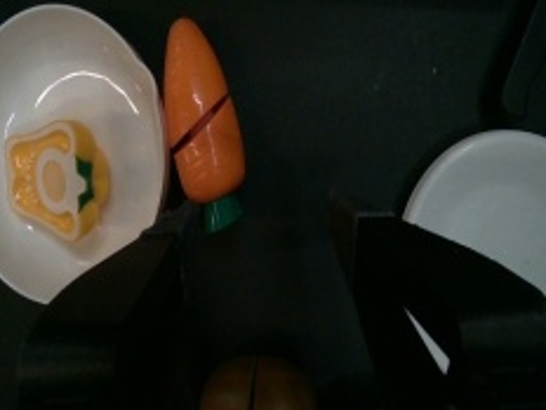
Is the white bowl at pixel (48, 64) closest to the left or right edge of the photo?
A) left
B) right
A)
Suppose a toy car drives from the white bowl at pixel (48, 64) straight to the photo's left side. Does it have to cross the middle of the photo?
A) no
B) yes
A)
